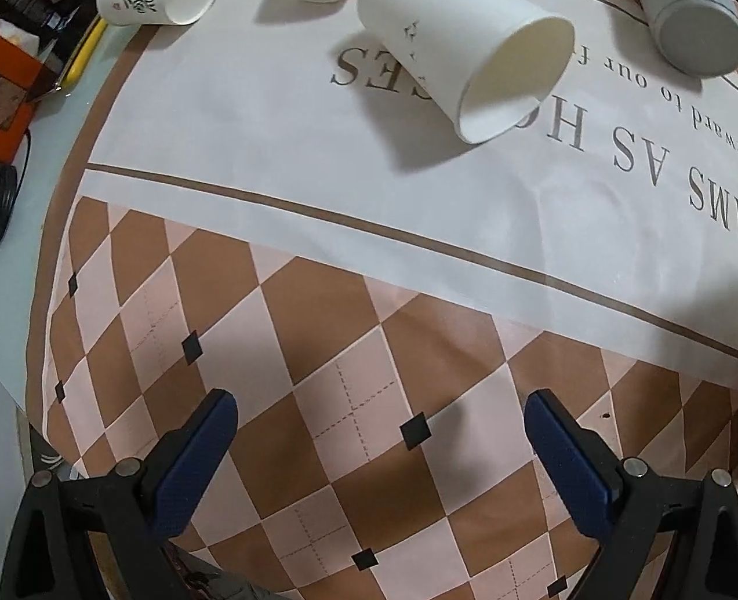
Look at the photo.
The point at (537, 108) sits 15.6 centimeters from the camera.
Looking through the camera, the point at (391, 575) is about 15.7 centimeters away.
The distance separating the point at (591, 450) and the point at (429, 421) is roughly 9.5 centimeters.
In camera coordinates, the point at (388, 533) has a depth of 15.8 centimeters.
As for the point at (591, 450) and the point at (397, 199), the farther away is the point at (397, 199).
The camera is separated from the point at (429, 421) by 15.9 centimeters.
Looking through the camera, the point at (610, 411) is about 14.8 centimeters away.
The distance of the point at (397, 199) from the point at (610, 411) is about 15.6 centimeters.
